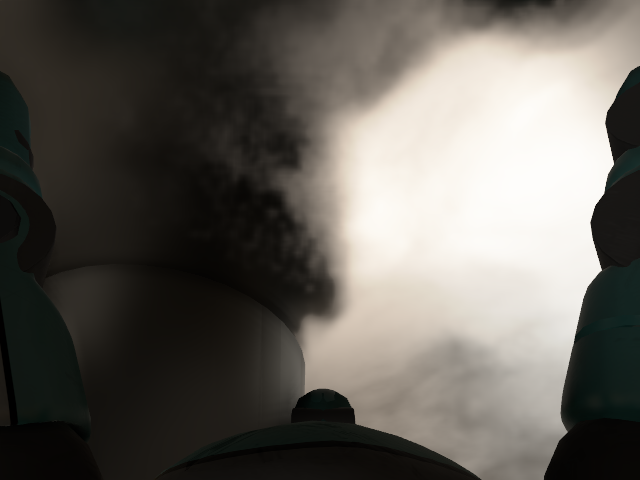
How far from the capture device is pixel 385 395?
223mm

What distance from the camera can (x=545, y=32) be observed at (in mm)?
116

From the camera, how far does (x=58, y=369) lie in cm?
6.3

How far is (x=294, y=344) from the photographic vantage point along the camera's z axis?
7.52 inches

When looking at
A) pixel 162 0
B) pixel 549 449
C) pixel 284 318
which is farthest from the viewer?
pixel 549 449

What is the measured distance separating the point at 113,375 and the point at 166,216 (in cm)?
4.9

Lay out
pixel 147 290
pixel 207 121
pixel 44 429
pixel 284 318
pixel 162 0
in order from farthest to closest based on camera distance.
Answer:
pixel 284 318 > pixel 147 290 > pixel 207 121 > pixel 162 0 > pixel 44 429

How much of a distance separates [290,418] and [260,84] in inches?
4.32

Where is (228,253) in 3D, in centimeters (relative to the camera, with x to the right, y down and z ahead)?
(-3.1, 0.5, 16.4)

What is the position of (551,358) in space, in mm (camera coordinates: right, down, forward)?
(97, 50, 204)

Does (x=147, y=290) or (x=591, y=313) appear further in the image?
(x=147, y=290)

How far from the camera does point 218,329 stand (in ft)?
0.523

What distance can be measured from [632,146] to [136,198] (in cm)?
12.7

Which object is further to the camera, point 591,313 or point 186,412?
point 186,412

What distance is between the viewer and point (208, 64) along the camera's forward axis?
0.121m

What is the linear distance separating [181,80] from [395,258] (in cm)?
8.7

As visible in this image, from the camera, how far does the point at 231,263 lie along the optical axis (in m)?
0.167

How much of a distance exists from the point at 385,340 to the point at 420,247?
0.051m

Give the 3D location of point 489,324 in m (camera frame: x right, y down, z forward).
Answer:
(0.066, 0.033, 0.189)

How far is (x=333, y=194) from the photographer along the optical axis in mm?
148

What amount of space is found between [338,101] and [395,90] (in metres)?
0.015

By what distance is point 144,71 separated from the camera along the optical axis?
122 mm

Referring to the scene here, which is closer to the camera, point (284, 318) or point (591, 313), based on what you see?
point (591, 313)
